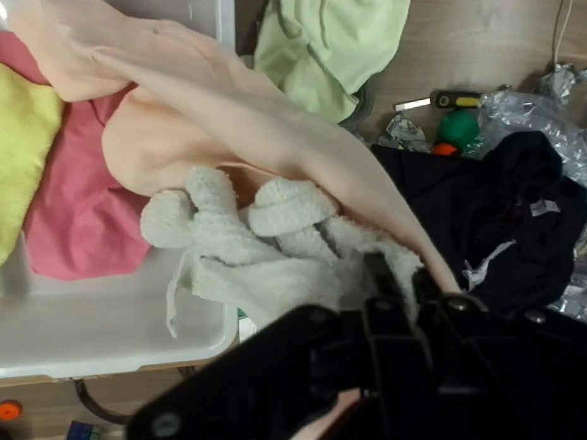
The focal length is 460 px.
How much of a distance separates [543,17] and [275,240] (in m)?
0.773

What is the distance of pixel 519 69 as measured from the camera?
0.772 metres

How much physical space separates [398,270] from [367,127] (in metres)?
0.639

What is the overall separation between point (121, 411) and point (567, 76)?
1017mm

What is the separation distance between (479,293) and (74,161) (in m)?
0.656

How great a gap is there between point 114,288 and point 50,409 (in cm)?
52.5

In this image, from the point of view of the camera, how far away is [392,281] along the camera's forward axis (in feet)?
0.475

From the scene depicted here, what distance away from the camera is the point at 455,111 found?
76.9 cm

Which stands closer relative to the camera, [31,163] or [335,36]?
[31,163]

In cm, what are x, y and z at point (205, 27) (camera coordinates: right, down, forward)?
(-7.6, -16.8, 40.7)

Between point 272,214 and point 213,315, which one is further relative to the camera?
point 213,315

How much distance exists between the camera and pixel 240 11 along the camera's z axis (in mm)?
672

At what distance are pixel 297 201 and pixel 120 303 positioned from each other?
1.311ft

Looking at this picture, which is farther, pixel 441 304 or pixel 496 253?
pixel 496 253

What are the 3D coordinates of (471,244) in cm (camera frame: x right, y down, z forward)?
(28.2, 3.9, 72.5)

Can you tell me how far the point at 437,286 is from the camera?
14.1cm

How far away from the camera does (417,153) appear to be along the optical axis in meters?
0.721

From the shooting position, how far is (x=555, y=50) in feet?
2.521

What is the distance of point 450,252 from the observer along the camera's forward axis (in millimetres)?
735

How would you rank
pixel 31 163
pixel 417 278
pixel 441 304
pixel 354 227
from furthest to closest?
pixel 31 163, pixel 354 227, pixel 417 278, pixel 441 304

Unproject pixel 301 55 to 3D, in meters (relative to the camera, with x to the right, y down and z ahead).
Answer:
(0.012, -0.231, 0.649)

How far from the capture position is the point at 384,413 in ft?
0.258

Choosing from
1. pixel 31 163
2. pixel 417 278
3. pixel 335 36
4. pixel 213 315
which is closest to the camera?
pixel 417 278
